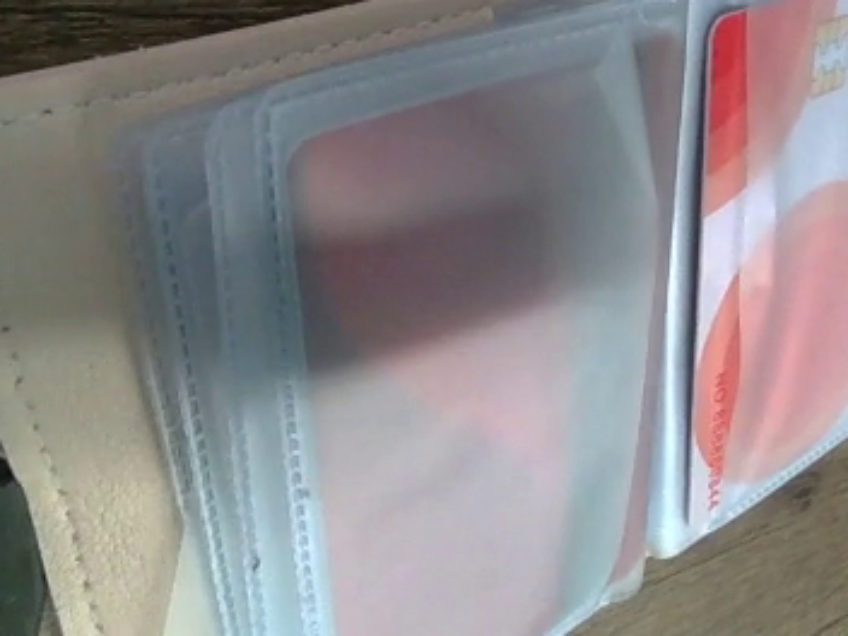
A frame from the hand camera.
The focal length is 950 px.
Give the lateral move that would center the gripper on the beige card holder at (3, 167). 41 mm left
